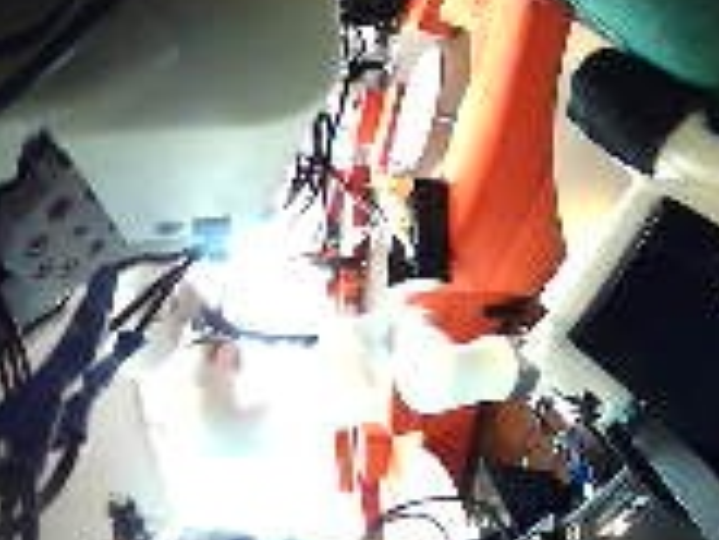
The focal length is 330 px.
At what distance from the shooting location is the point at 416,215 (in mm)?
1132

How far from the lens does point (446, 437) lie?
184.5 centimetres

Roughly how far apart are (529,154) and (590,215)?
0.650 metres

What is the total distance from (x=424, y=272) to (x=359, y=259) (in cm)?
426.4

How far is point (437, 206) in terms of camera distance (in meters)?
1.161

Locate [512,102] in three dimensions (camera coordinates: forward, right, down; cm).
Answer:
(85.7, 42.1, -51.4)

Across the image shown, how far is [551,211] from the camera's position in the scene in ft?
3.496

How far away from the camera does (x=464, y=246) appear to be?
1.130 m

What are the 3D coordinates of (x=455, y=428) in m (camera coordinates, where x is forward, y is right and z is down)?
(1.860, 0.570, 1.005)

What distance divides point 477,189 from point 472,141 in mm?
170

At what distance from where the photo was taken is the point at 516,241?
1.138 meters

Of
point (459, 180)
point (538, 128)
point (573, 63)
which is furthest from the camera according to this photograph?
point (459, 180)

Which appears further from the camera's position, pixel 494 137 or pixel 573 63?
pixel 494 137

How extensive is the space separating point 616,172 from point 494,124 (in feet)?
2.129

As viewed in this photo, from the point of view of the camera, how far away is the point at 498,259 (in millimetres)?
1182

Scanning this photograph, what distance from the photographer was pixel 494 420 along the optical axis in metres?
1.678

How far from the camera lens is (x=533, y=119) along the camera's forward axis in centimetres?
87.4

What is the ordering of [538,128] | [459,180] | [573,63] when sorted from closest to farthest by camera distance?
[573,63] < [538,128] < [459,180]

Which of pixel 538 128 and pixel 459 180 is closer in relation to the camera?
pixel 538 128

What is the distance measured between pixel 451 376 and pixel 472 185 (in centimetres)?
80.8

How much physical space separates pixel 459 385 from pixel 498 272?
957mm

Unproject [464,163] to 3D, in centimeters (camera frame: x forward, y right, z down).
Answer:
(107.6, 34.3, -37.6)
